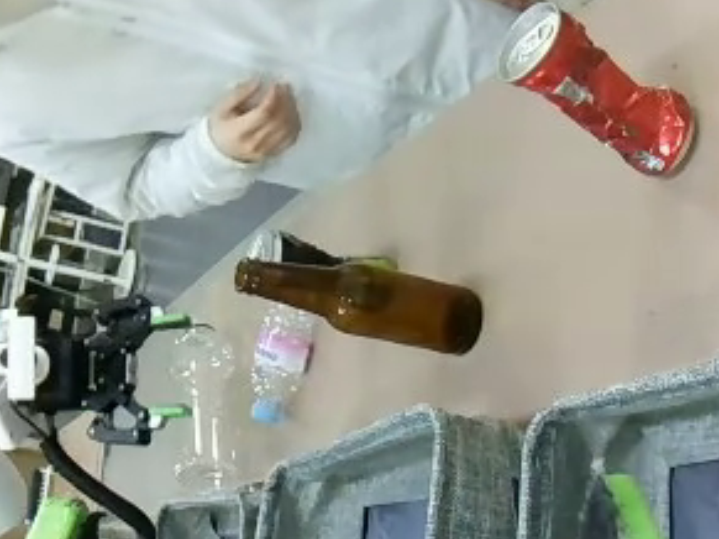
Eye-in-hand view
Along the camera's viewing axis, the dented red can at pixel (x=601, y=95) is 0.50m out.
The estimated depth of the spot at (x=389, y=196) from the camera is 0.87m.
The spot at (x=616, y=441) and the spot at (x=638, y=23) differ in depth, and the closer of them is the spot at (x=616, y=441).
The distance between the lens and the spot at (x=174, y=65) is 0.97m.
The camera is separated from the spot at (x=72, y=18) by 0.92m.
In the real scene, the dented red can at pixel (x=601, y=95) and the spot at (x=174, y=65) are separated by 0.60m, point to point.
